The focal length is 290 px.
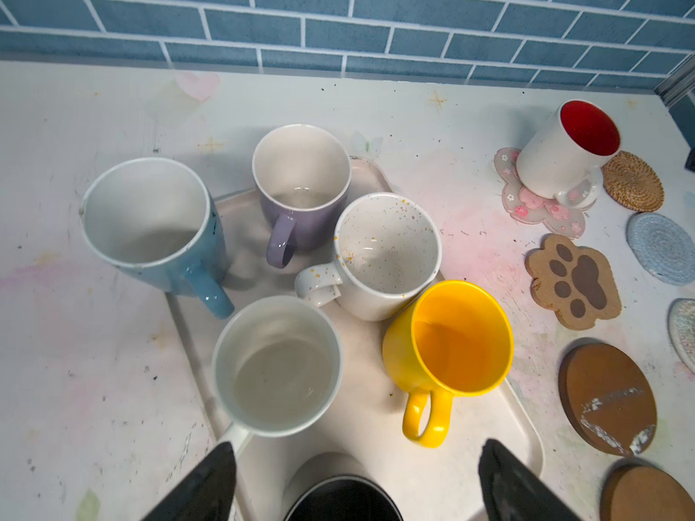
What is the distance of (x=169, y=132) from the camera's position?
1.204 feet

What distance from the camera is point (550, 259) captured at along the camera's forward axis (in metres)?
0.366

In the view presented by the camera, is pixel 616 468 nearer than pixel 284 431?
No

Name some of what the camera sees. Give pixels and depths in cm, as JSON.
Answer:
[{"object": "cream tray", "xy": [530, 428], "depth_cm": 28.0}]

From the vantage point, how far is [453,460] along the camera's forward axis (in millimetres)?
270

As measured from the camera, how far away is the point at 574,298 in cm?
34.9

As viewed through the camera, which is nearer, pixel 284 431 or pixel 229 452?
pixel 229 452

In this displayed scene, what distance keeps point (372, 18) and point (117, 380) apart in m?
0.496

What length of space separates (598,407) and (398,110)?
423 millimetres

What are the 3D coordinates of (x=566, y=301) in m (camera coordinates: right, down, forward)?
(0.269, 0.047, 0.347)

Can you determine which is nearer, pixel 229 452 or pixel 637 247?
pixel 229 452

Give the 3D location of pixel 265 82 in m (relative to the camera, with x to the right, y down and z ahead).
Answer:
(-0.111, -0.227, 0.418)

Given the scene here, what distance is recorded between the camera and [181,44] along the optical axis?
0.420 meters

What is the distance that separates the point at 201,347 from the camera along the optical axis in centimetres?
27.9

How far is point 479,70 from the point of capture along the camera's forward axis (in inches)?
19.66

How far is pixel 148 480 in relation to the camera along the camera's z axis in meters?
0.237

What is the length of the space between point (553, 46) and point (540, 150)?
23.8 cm

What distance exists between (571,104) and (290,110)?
0.352 meters
